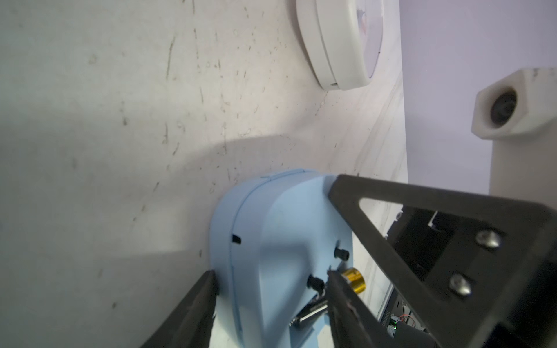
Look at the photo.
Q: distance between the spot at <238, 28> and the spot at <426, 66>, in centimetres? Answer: ~52 cm
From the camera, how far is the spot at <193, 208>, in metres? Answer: Approximately 0.10 m.
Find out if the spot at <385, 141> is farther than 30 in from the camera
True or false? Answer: false
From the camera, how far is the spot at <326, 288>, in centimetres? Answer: Depth: 10 cm.
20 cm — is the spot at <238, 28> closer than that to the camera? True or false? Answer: true
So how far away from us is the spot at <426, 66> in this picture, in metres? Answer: Around 0.45 m.
